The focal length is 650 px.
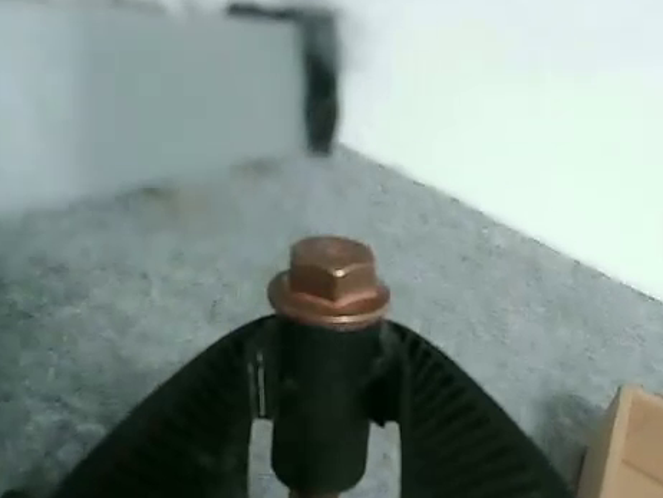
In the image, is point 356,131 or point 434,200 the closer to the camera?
point 434,200

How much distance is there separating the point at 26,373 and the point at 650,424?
27.0 centimetres

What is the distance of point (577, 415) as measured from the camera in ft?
1.09

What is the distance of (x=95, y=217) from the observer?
0.36 metres

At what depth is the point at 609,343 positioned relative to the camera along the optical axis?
1.290ft

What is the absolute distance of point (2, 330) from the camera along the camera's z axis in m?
0.28

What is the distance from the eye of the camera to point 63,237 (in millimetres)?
343

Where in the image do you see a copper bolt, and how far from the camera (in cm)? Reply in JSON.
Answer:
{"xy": [327, 277], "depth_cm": 10.3}

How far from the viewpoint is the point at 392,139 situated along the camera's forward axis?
1.662 feet

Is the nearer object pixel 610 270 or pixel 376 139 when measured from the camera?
pixel 610 270

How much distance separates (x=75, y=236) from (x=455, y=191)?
0.914 ft

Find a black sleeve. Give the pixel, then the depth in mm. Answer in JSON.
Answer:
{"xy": [322, 405], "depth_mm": 110}

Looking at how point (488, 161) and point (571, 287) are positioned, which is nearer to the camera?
point (571, 287)

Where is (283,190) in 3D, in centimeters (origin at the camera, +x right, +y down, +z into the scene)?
(-3.3, -4.0, 44.2)

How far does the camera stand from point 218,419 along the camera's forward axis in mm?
93

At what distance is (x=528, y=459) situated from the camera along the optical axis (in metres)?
0.09

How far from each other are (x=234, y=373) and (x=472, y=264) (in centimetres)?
34.1

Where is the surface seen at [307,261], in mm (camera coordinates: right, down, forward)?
(-4, 2, 105)

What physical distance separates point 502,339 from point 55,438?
23.3 centimetres
